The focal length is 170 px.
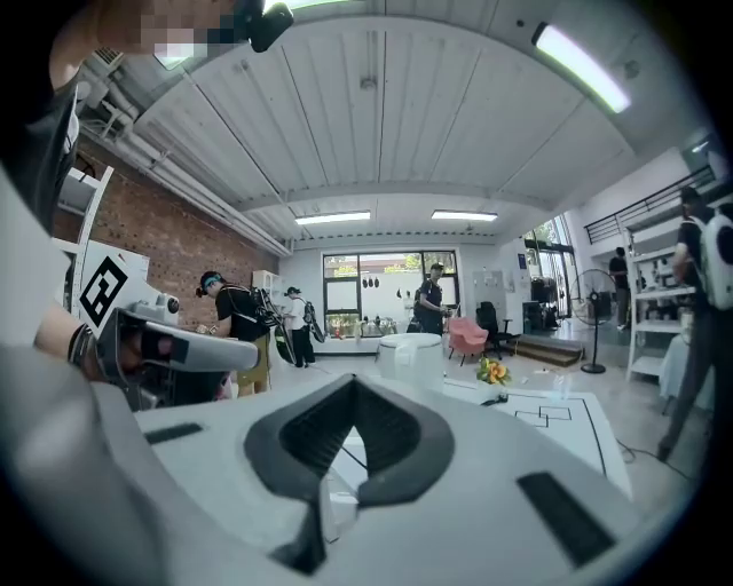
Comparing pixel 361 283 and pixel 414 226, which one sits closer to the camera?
pixel 414 226

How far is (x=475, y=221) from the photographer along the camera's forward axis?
3.147 meters

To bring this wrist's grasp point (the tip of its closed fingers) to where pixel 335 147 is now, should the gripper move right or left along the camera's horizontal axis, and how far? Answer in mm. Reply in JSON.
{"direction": "left", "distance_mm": 244}

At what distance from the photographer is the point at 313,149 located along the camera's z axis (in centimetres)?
159.5

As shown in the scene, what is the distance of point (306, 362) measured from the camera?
3.320 meters

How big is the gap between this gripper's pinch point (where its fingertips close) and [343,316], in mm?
4353

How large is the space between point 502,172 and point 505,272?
261.7cm

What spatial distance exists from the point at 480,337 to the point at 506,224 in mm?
2697

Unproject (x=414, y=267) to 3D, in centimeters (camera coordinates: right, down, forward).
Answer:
(145.0, -66.4, 430.4)

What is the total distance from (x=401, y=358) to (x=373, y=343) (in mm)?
3802

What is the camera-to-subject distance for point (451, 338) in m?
3.078

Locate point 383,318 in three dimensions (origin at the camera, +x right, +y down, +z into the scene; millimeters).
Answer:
(636, 645, 4267)

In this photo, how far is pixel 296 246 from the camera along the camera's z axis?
424.0 cm

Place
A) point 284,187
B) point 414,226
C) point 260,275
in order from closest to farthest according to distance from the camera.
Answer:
point 284,187, point 260,275, point 414,226

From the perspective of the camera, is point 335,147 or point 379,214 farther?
point 379,214

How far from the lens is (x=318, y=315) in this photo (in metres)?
4.238

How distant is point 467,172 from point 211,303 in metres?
4.157

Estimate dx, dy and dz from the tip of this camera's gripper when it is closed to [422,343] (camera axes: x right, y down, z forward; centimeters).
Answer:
(12.3, 3.9, 18.9)

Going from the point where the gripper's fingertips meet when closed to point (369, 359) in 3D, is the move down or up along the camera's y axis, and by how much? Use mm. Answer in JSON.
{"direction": "down", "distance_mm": 1404}

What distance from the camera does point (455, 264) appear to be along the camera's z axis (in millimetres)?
4157

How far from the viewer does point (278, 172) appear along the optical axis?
6.178 feet

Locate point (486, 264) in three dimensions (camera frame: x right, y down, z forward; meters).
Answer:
(3.262, -0.714, 3.781)

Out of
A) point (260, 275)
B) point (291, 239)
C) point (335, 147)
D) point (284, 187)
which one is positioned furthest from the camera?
point (291, 239)

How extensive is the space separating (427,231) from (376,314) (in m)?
2.382

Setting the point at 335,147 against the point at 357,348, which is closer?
the point at 335,147

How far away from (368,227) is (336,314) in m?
2.278

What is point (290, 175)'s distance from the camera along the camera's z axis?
1.977 metres
